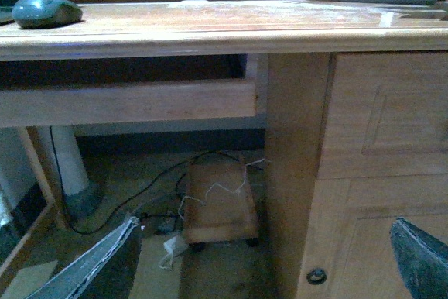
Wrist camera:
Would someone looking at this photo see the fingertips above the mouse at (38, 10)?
No.

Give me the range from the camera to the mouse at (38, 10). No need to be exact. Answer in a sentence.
The camera is separated from the mouse at (38, 10) by 15 inches.

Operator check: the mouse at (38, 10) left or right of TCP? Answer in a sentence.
Measured against the claw, the mouse at (38, 10) lies left.

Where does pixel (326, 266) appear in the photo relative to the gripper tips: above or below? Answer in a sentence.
In the photo, pixel (326, 266) is below the gripper tips.

